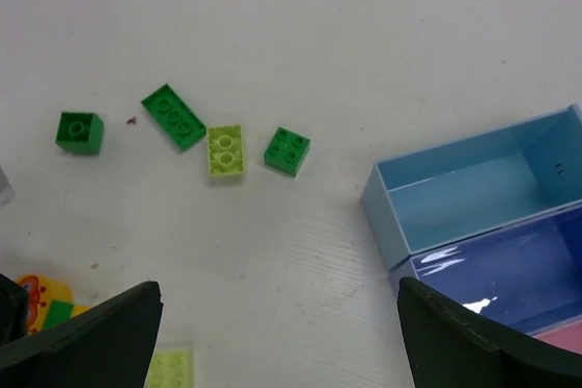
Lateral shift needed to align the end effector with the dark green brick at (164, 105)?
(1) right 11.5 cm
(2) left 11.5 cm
2
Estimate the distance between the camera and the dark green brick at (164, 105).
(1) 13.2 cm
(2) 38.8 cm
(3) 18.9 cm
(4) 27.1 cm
2
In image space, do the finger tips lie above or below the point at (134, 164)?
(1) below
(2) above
1
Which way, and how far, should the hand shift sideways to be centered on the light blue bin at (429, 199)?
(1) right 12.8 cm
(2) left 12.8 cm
1
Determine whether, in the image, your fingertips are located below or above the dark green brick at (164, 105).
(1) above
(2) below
2
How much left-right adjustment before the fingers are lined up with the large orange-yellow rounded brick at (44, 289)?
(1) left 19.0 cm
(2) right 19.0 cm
1
